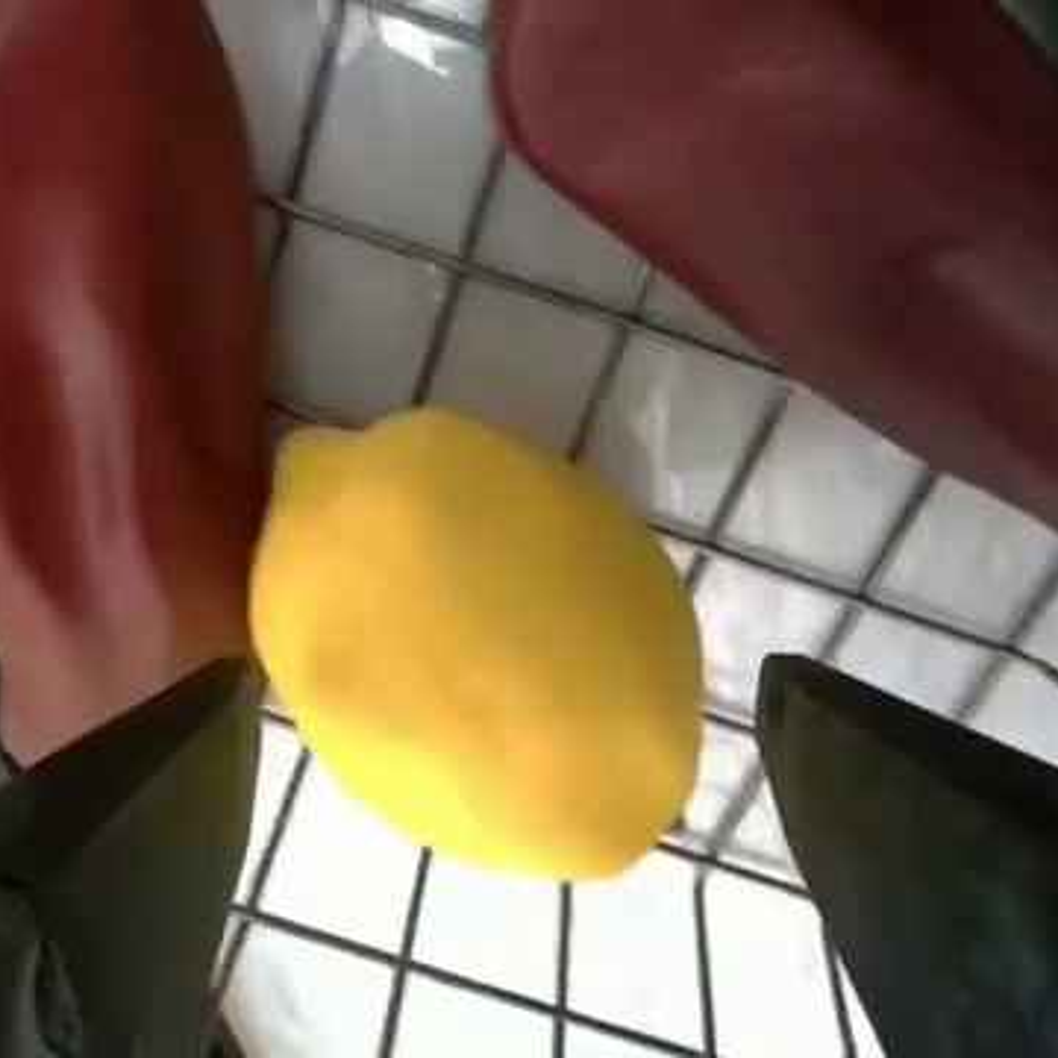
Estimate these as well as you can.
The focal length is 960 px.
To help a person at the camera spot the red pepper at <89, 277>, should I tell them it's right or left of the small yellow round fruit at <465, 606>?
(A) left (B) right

(A) left

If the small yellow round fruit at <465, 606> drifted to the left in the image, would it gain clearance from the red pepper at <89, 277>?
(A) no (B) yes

(A) no

